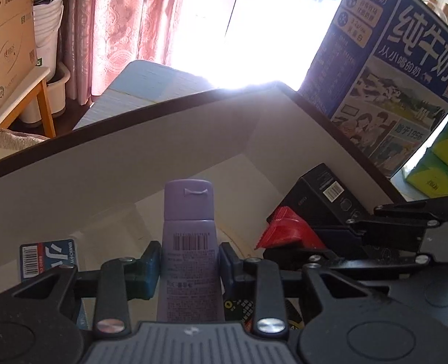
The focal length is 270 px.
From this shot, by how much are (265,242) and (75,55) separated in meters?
1.422

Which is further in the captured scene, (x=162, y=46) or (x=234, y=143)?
(x=162, y=46)

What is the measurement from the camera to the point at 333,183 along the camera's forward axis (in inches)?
9.85

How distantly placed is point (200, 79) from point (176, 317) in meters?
0.405

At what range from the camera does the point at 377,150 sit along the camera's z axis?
372mm

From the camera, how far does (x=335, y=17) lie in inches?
11.13

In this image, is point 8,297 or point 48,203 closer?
point 8,297

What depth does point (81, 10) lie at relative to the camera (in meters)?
0.970

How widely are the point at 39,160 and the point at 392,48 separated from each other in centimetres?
34.4

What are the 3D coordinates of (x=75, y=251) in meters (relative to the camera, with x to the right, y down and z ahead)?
(-0.114, 0.055, 0.186)

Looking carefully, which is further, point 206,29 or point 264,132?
point 206,29

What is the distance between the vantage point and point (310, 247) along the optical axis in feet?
0.554

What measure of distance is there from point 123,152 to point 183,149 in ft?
0.218

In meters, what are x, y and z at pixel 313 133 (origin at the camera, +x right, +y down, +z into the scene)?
(0.091, -0.049, 0.265)

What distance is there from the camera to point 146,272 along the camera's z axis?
10.1 centimetres

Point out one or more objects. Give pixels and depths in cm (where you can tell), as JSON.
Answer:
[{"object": "open white-lined box", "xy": [87, 175], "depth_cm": 18.1}, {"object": "blue milk carton", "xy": [398, 69], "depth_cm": 25.6}, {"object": "purple tube", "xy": [189, 252], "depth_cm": 13.1}, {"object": "blue-and-white card", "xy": [50, 259]}]

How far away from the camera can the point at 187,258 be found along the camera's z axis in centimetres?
13.0

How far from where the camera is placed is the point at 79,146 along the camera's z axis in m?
0.155
